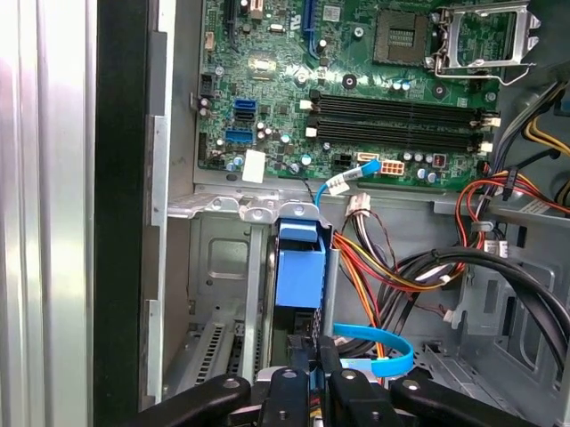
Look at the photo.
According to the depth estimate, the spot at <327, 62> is 284 mm from the camera.
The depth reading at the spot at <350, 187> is 306 mm.
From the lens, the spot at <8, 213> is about 311 mm away.
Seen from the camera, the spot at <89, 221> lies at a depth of 314 mm.
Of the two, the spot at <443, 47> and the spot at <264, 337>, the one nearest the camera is the spot at <264, 337>.
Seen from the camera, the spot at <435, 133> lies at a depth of 289 mm.
